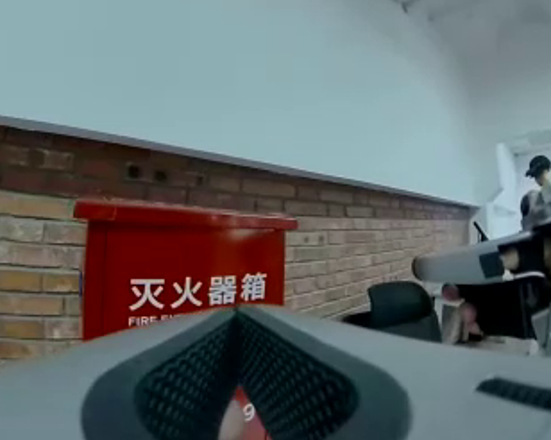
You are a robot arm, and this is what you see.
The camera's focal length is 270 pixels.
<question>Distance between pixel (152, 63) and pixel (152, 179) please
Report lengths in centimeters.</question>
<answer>29.9 centimeters</answer>
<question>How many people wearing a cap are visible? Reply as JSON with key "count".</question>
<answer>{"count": 1}</answer>
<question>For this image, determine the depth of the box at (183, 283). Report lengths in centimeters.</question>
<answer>37.3 centimeters</answer>
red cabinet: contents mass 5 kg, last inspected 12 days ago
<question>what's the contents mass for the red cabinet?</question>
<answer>5 kg</answer>
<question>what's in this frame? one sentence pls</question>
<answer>A wrist or gripper camera view of a red fire extinguisher box against a brick wall, with a black chair and a person in a dark cap off to the right and the gripper across the bottom.</answer>
